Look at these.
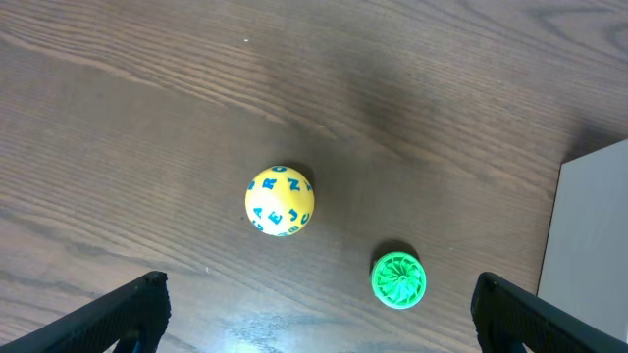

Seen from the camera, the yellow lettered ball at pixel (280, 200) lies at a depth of 280mm.
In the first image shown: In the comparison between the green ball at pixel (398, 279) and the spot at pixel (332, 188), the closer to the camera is the green ball at pixel (398, 279).
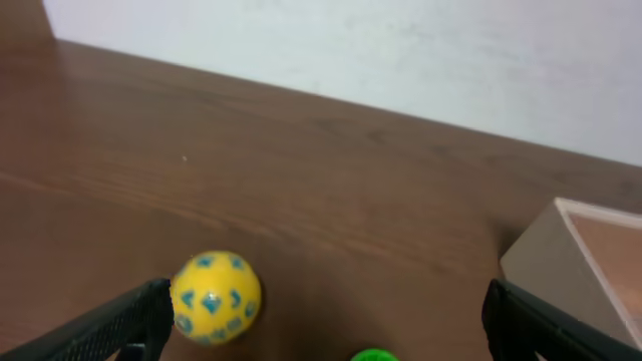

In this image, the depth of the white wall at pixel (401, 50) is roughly 534mm.
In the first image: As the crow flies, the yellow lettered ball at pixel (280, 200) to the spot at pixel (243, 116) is 138mm.
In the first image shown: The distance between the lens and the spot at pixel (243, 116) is 369mm.
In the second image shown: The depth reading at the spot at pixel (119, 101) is 479mm.
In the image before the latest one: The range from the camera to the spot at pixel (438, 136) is 366mm.
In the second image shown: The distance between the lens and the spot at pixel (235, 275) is 233mm.
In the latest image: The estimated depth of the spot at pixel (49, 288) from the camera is 262mm.
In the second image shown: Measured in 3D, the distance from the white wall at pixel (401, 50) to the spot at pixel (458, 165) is 209mm.
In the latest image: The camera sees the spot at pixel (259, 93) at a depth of 572mm.
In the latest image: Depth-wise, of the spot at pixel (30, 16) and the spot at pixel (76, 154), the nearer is the spot at pixel (76, 154).
